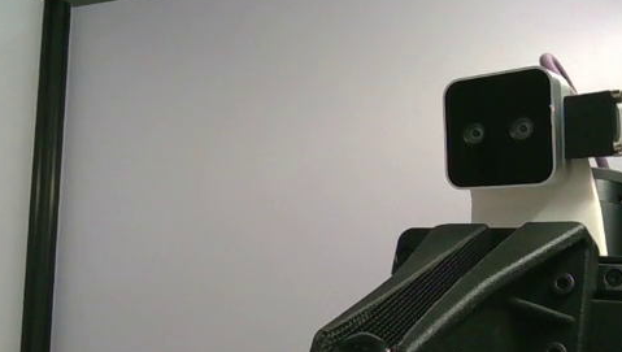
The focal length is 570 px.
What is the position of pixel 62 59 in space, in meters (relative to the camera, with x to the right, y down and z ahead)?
(-0.389, -0.182, 0.940)

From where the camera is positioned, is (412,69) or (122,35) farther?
(122,35)

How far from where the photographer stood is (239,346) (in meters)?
0.756

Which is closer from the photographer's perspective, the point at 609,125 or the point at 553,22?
the point at 609,125

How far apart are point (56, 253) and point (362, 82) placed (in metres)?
0.529

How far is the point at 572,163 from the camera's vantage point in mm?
197

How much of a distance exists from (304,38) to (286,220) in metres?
0.261

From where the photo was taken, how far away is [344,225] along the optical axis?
74.6 centimetres

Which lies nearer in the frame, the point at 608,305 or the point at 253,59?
the point at 608,305

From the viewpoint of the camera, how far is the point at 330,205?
2.485ft

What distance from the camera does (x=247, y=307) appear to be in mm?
764

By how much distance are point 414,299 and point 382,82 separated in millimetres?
651

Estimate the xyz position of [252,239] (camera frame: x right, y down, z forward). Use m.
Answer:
(-0.079, 0.089, 0.783)

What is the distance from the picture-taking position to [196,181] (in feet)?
2.723

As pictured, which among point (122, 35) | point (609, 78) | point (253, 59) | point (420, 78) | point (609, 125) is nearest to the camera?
point (609, 125)

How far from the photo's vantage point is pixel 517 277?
0.142m

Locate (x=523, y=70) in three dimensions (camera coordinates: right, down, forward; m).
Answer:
(0.077, -0.038, 0.201)

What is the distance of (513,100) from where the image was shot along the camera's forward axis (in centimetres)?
20.3

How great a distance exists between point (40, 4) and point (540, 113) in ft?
3.043

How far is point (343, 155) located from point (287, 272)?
0.174 metres

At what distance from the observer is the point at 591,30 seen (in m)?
0.698

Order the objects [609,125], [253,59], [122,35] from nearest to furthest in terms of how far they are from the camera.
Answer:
1. [609,125]
2. [253,59]
3. [122,35]

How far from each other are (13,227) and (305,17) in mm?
518
